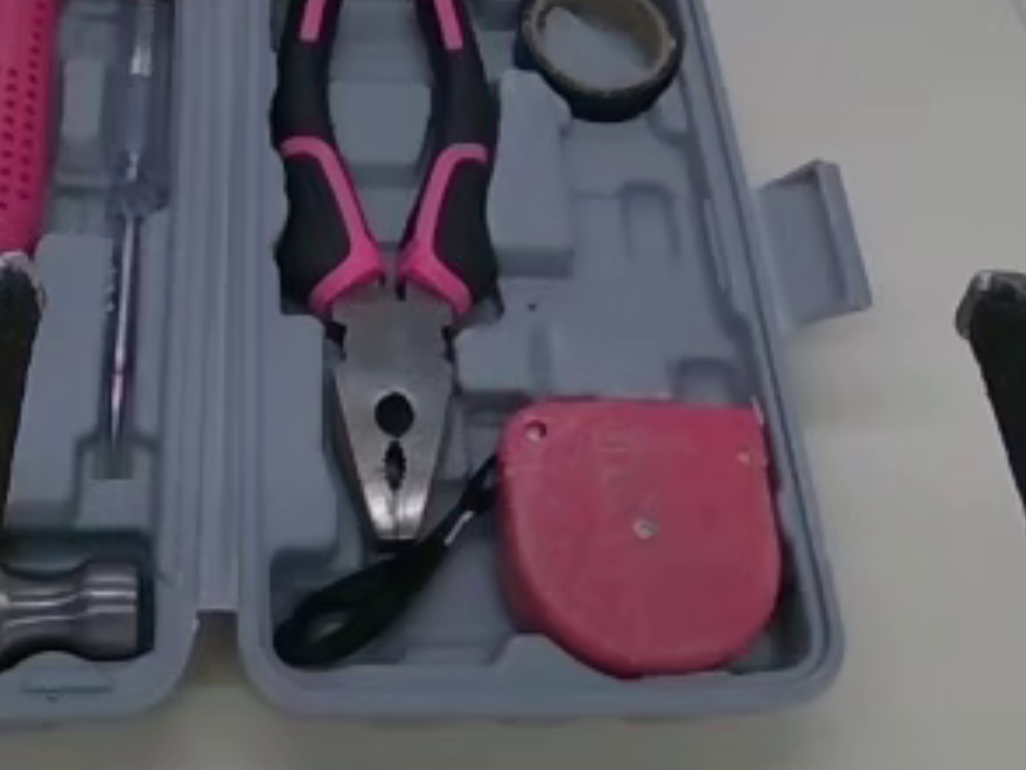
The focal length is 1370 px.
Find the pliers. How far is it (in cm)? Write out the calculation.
Location: (393, 320)
Edge pixels: (278, 253), (491, 253)
Size in pixels = 491 - 278 = 213 px
Physical size: about 4.8 cm
Depth = focal length * physical size / size in pixels = 1370 * 4.8 / 213 = 30.9 cm
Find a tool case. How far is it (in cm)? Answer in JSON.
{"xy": [660, 278], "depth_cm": 31.7}
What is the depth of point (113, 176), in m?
0.313
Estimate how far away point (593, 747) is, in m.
0.267
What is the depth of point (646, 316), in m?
0.310
